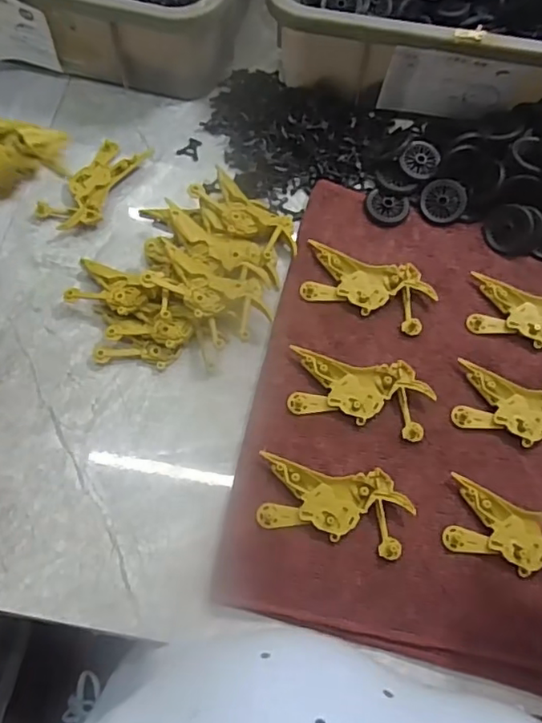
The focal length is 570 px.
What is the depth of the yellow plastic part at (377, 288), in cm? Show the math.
Edges: (312, 252), (437, 296)
Actual size: about 10.5 cm
Size in the image = sqrt((437 - 312)^2 + (296 - 252)^2) = 133 px
Depth = focal length * actual size / size in the image = 570 * 10.5 / 133 = 45.0 cm
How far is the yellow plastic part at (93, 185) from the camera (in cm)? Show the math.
Edges: (60, 230), (148, 150)
Actual size: about 10.2 cm
Size in the image = sqrt((148 - 60)^2 + (230 - 150)^2) = 119 px
Depth = focal length * actual size / size in the image = 570 * 10.2 / 119 = 48.9 cm
